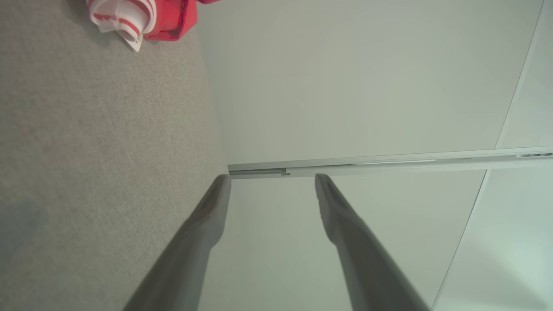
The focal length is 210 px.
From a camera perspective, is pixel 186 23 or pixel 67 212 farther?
pixel 186 23

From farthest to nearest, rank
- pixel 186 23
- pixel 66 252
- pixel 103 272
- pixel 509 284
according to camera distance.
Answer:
pixel 509 284
pixel 186 23
pixel 103 272
pixel 66 252

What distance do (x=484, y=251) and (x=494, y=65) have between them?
70.4 cm

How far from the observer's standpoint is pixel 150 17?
0.150 m

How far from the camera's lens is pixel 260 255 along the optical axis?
2.917 ft

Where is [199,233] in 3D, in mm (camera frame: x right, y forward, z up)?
(-24, 69, -27)

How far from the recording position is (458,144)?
628 mm

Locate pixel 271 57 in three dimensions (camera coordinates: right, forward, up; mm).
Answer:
(-11, 585, 253)

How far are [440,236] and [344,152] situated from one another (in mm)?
499

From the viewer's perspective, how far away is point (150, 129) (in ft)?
0.654

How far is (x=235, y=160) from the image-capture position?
742 millimetres

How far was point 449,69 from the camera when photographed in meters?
0.547

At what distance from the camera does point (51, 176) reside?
117 millimetres

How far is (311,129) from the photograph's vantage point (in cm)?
65.6

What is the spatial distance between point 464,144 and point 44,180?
2.840ft

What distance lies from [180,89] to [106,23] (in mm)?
120

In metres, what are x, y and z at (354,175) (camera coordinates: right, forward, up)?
(0.260, 0.706, -0.084)

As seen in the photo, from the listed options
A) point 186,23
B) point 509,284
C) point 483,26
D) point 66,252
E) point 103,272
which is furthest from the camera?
point 509,284

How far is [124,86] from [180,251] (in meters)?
0.165

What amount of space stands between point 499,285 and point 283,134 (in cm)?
111.4

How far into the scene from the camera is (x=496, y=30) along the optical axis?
49.6cm

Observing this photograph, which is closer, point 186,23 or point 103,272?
point 103,272
